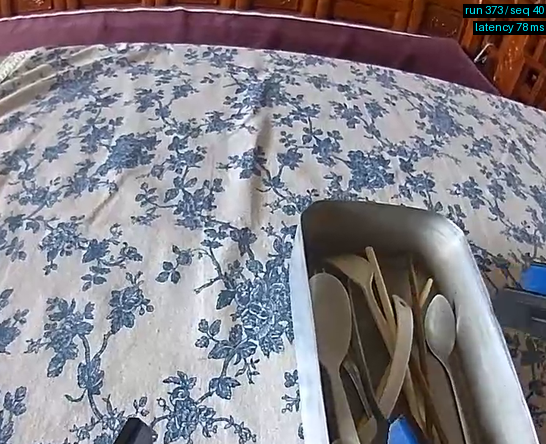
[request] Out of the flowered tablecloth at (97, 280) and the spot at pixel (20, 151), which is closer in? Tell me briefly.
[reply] The flowered tablecloth at (97, 280) is in front.
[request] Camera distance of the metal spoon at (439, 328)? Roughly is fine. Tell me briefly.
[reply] Roughly 0.29 m from the viewpoint.
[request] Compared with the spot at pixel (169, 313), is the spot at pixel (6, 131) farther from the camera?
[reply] yes
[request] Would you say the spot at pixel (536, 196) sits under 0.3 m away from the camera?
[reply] no
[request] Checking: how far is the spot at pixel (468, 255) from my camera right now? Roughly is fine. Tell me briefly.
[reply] I'd say 0.29 m.
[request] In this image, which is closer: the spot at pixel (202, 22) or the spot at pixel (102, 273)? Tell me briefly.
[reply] The spot at pixel (102, 273) sits closer.
